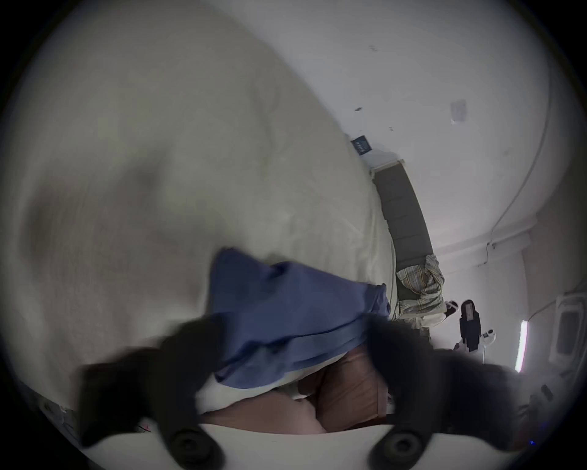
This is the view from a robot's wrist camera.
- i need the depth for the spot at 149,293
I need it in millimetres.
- 96 mm
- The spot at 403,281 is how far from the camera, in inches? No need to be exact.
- 36 in
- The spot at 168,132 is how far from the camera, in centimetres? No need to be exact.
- 13 cm
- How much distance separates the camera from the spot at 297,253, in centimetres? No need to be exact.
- 25 cm
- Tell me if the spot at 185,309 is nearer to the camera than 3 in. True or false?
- False
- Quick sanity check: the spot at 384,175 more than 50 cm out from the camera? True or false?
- True
